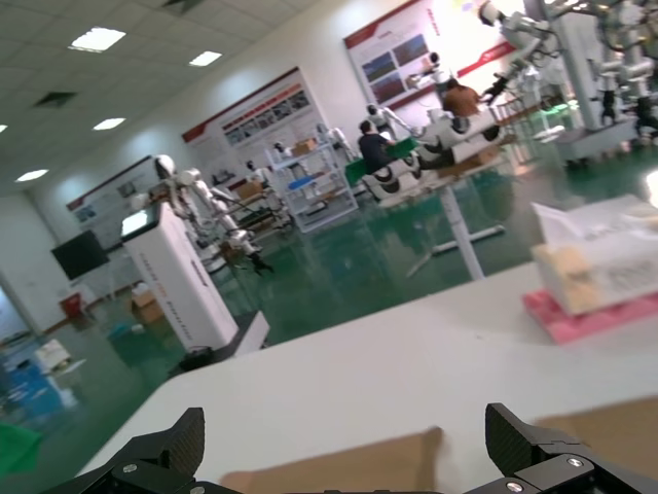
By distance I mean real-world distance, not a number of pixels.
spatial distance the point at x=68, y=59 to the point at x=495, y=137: 5.19m
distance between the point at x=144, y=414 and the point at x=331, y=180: 5.28m
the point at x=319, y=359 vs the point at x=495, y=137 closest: The point at x=319, y=359
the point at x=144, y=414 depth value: 0.87m
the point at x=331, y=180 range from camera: 5.96m
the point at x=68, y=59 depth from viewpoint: 4.73m
